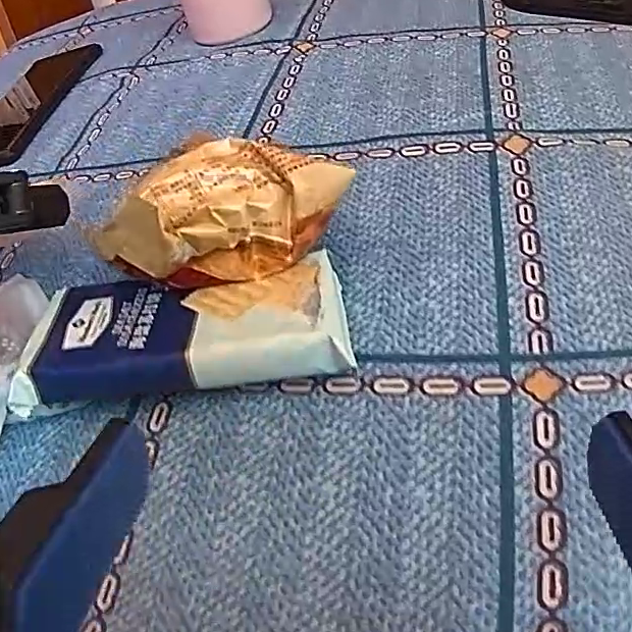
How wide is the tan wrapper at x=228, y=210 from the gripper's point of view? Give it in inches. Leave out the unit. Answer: 2.0
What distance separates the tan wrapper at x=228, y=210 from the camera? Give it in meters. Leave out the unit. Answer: 0.205
